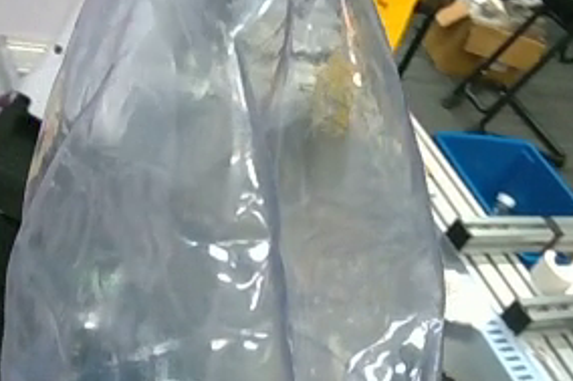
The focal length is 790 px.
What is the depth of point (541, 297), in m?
0.801
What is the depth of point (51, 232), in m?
0.089
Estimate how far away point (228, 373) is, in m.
0.086
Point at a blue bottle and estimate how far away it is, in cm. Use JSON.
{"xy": [224, 331], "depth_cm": 8.6}
